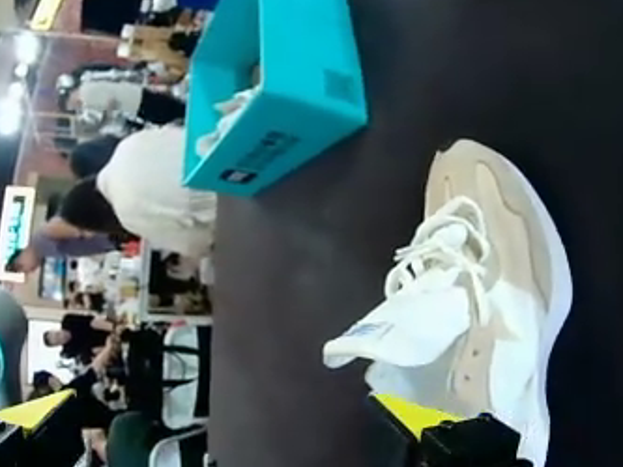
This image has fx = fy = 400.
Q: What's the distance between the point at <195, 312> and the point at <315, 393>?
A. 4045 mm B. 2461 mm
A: B.
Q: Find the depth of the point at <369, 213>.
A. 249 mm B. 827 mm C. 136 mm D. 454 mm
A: D.
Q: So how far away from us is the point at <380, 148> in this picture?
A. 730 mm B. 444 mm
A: B.
